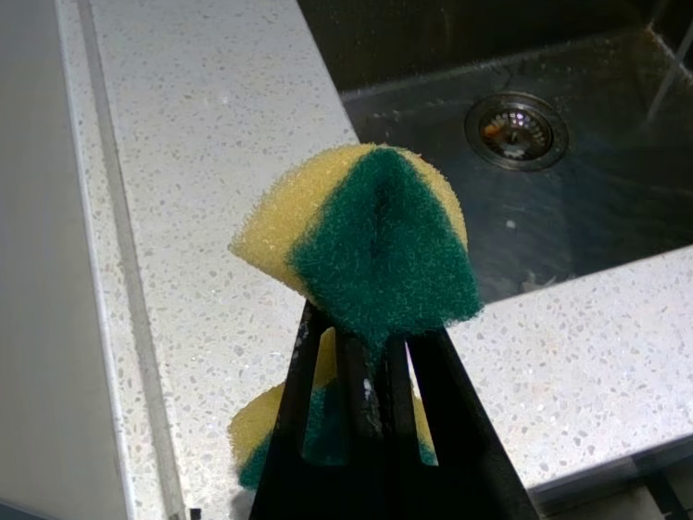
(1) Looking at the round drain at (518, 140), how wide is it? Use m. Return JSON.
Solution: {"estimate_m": 0.12}
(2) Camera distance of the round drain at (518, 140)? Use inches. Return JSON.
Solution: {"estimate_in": 27}
